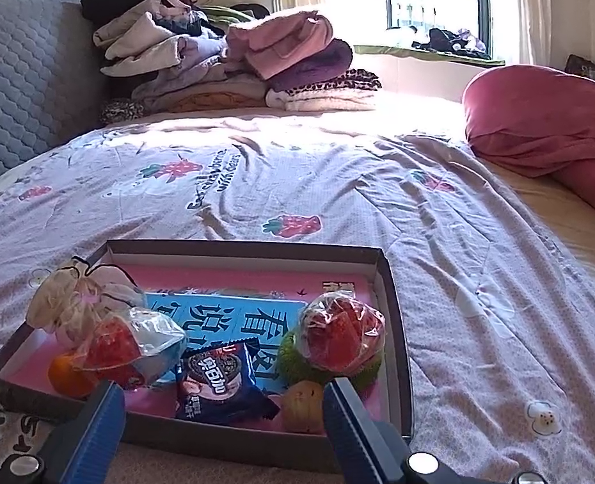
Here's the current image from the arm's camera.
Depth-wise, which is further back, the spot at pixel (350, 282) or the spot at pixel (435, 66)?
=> the spot at pixel (435, 66)
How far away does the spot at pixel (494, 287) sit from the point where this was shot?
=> about 380 mm
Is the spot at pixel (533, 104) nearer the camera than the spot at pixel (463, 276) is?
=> no
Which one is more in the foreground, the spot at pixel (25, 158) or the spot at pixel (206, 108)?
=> the spot at pixel (25, 158)
